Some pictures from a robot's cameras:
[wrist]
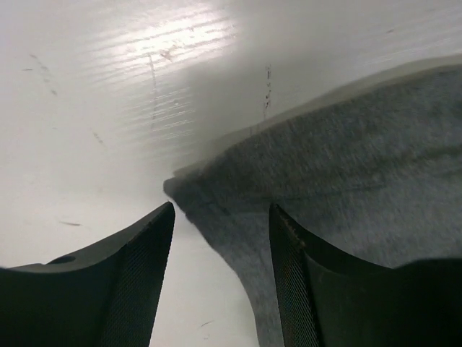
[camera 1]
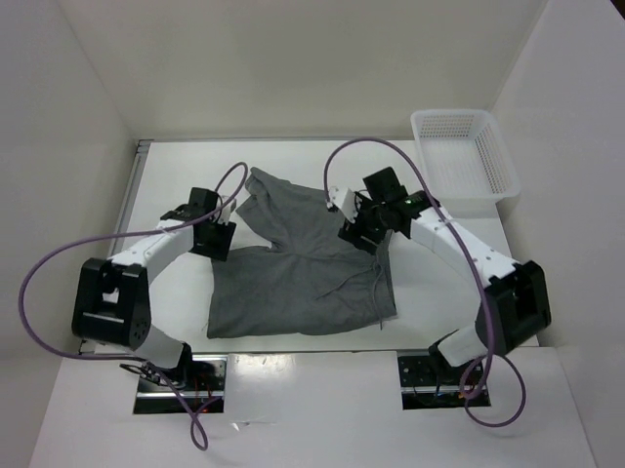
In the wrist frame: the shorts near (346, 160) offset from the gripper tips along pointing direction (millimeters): 16
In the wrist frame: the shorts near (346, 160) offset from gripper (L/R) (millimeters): right 65
